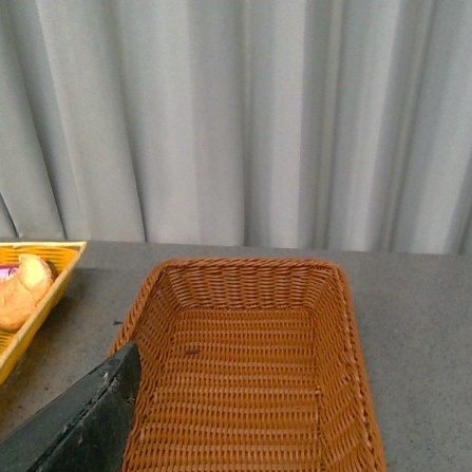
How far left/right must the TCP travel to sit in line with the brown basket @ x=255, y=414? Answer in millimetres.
24 to the left
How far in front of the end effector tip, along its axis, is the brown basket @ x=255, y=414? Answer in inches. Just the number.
7.9
